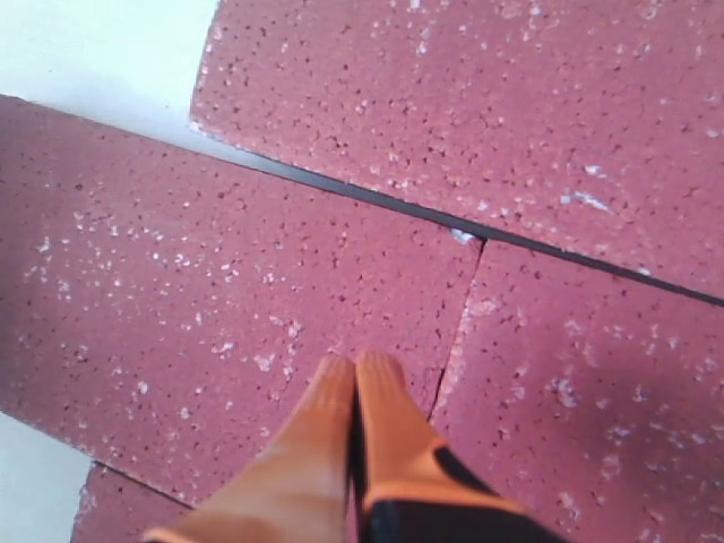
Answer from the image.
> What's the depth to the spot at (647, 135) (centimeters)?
The depth is 15.2 centimetres.
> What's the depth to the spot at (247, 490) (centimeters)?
The depth is 6.8 centimetres.
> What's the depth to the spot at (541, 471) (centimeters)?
The depth is 16.2 centimetres.
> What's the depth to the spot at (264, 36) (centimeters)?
The depth is 18.5 centimetres.
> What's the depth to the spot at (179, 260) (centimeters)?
The depth is 19.5 centimetres.
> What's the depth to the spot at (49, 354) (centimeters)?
The depth is 21.1 centimetres.
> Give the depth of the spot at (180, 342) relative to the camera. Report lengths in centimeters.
I'd say 19.5 centimetres.
